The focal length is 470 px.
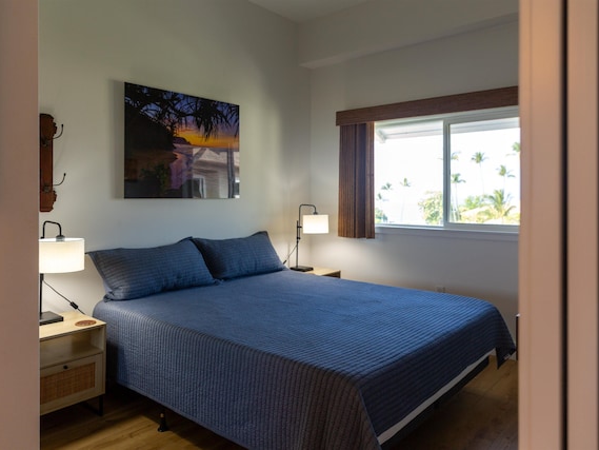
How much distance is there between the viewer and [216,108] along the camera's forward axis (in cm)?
404

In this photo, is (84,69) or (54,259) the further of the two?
(84,69)

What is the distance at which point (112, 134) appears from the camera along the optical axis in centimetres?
337

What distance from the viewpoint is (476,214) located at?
4006 mm

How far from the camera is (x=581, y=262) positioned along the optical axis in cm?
38

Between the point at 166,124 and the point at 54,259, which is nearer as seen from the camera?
the point at 54,259

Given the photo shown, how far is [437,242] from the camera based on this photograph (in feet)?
13.7

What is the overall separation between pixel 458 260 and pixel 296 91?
7.68ft

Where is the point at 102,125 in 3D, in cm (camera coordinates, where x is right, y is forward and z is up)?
(-139, 332, 70)

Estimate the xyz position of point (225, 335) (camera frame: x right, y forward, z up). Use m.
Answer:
(-0.36, 2.31, -0.54)

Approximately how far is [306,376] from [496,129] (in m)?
2.89

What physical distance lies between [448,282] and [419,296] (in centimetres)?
101

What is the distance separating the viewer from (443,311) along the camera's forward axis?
2839 mm

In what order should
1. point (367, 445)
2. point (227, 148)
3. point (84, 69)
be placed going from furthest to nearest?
point (227, 148)
point (84, 69)
point (367, 445)

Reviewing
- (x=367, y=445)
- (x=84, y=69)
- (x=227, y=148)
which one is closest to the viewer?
(x=367, y=445)

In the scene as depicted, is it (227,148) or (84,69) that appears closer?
(84,69)

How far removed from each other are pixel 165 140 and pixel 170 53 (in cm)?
71

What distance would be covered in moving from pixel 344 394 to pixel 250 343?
22.9 inches

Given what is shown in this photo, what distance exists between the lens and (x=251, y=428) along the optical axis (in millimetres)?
2039

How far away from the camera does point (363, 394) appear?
1.80 meters

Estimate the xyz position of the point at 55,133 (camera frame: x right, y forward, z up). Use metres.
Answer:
(-1.57, 3.02, 0.59)

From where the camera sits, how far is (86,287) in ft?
10.7

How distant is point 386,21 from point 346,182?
1477 mm
